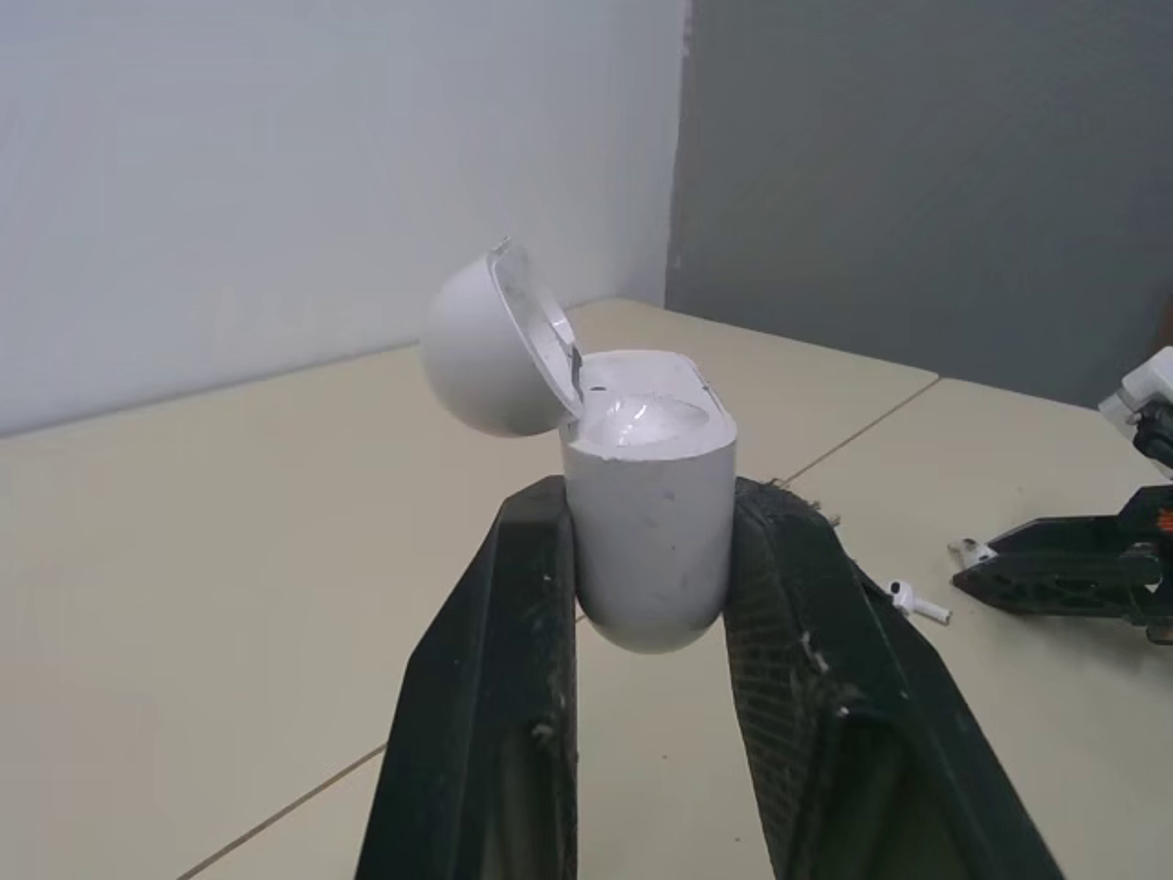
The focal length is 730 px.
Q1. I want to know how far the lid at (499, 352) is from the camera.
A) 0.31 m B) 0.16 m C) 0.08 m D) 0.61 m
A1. C)

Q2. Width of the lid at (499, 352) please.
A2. 0.02 m

